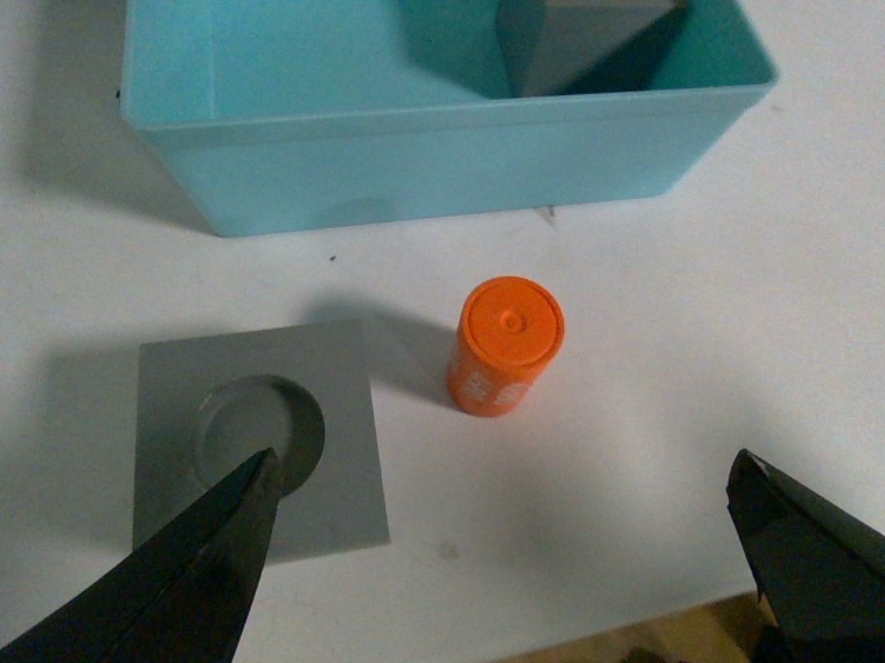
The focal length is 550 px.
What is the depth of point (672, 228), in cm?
36.1
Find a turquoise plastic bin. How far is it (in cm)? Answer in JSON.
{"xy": [382, 130], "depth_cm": 25.2}
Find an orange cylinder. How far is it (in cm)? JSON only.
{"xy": [512, 328], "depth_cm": 23.2}
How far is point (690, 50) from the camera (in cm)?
33.0
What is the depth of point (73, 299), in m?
0.309
